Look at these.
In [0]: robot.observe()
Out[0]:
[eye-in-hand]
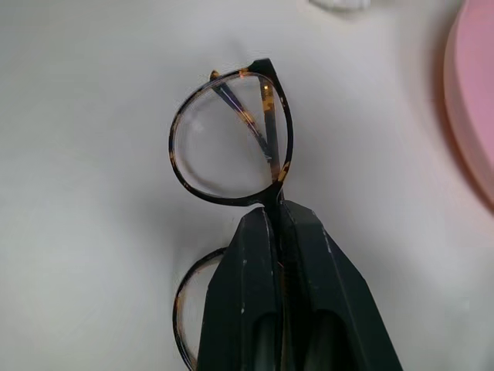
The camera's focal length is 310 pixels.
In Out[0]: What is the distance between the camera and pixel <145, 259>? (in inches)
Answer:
~4.4 in
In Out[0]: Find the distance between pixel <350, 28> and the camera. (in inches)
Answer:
~6.6 in
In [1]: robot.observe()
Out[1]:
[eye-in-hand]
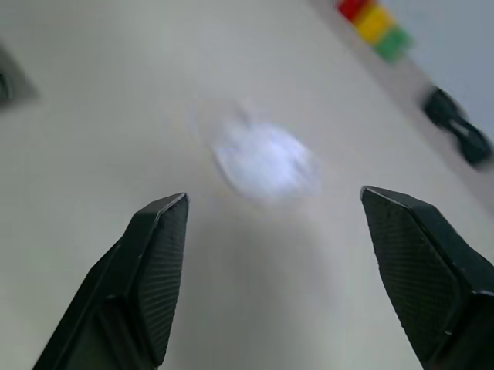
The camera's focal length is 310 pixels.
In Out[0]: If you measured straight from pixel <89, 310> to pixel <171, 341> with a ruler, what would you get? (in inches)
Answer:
~1.2 in
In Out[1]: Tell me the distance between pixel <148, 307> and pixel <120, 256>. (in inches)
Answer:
~0.5 in
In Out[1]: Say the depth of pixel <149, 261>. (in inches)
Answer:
~2.5 in
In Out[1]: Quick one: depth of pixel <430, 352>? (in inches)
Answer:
~2.6 in
